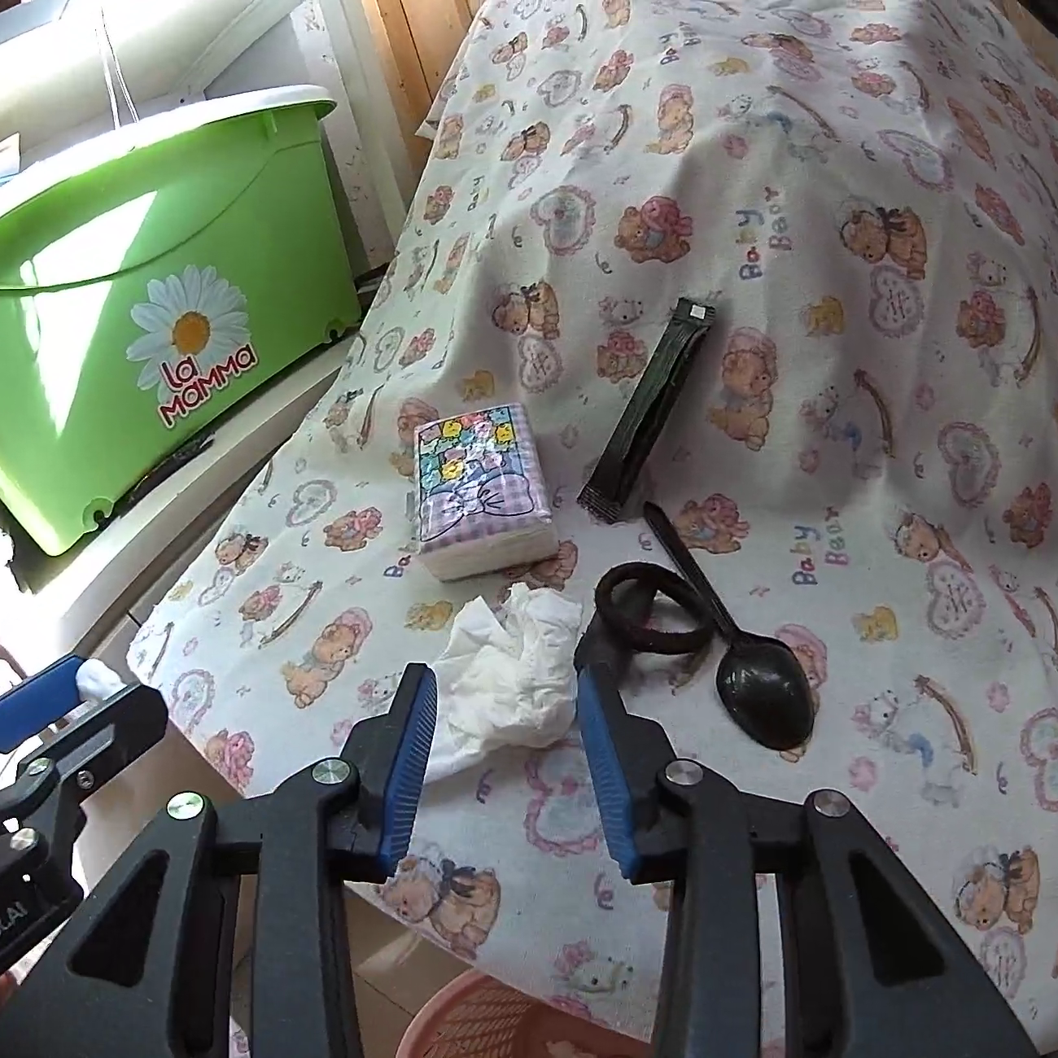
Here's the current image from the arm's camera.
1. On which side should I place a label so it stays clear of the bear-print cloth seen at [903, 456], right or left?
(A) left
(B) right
A
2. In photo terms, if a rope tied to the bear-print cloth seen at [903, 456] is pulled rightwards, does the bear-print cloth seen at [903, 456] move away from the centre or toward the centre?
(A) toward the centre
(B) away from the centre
B
